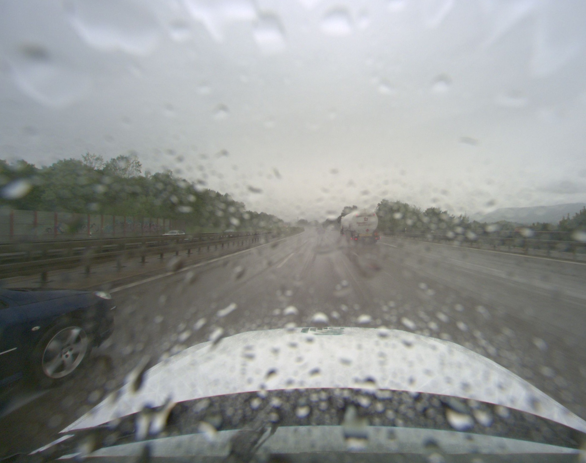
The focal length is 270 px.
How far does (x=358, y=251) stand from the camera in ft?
74.7

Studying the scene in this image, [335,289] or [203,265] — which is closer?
[335,289]

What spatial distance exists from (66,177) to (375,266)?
72804 millimetres

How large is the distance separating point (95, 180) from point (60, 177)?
28.2 feet

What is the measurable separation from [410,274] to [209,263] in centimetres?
912

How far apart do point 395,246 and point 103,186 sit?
208 feet

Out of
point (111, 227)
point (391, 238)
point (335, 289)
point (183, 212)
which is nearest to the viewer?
point (335, 289)

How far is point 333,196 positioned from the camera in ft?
75.3

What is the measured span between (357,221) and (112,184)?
58997 mm

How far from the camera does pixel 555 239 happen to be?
12.4m

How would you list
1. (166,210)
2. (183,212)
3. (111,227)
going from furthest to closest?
(183,212)
(166,210)
(111,227)

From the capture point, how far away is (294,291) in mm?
6788

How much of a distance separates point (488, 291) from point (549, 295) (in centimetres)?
115

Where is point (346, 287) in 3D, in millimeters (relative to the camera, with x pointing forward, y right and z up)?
(6939, 1443, -1467)

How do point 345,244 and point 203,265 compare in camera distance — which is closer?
point 203,265

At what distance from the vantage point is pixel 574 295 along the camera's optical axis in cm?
518

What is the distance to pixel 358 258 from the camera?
22.8 metres

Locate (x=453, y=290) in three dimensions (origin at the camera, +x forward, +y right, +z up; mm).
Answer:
(6064, 3898, -1415)

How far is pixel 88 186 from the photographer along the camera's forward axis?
179 ft

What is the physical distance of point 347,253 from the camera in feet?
75.1

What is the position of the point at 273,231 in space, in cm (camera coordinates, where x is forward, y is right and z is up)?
(4478, -288, 6)

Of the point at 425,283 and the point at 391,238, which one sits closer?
the point at 425,283

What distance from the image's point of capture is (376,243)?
22459 millimetres
